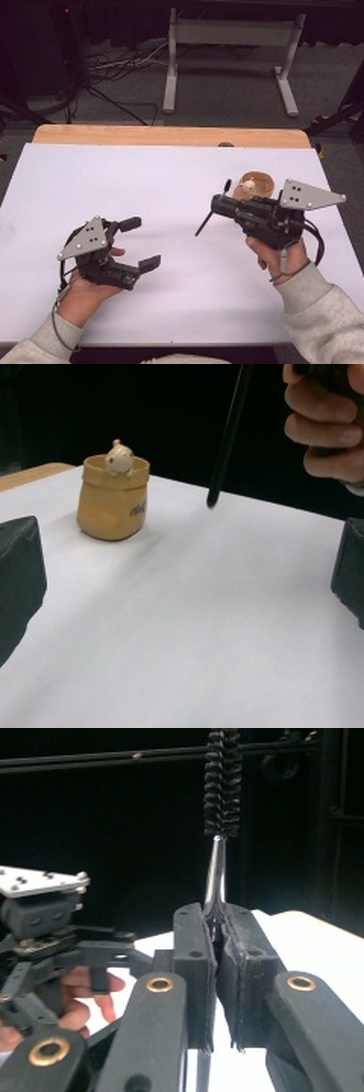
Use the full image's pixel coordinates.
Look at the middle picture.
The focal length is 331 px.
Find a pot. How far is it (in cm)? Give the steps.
Position in the image: (112, 496)
Edge pixels: (108, 541), (120, 443)
Span in the image = √((120 − 108)² + (541 − 443)²) = 99 px
True span ≈ 10.4 cm
Distance = focal length × true span ÷ span in the image = 331 × 10.4 ÷ 99 = 34.8 cm
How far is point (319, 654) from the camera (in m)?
0.248
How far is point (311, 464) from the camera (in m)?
0.252
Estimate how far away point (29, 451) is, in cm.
146.6
